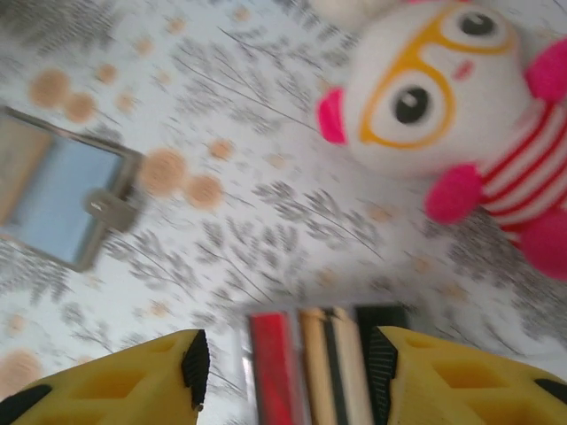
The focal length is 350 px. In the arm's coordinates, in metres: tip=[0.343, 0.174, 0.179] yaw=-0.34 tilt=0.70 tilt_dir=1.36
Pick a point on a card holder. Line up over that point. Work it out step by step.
Card holder: at (66, 185)
Spot straight below the gripper: (311, 320)
Offset right in the picture ~ -0.202 m
Offset up in the picture ~ 0.109 m
Picture right, in the arm's axes = (cos(yaw), sin(yaw)) = (cos(-0.34), sin(-0.34)) = (0.943, -0.333)
Picture up, in the arm's axes = (-sin(yaw), cos(yaw)) = (0.333, 0.943)
Move = offset right * picture right + offset up * picture up = -0.202 * (0.943, -0.333) + 0.109 * (0.333, 0.943) = (-0.154, 0.170) m
New position = tip + move = (0.343, 0.174) + (-0.154, 0.170) = (0.189, 0.344) m
Length of the move = sqrt((-0.154)**2 + 0.170**2) = 0.229 m
Lined up before the move (within 0.02 m)? 0.229 >= 0.02, so no
